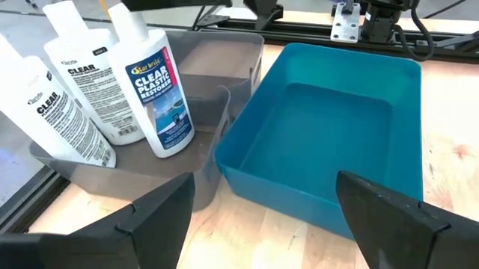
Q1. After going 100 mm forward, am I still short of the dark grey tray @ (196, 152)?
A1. Yes.

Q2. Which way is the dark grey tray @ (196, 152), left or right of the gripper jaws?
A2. Left.

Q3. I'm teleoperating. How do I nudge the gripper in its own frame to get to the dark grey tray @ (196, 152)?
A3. 72 mm left, then 77 mm down, then 204 mm forward.

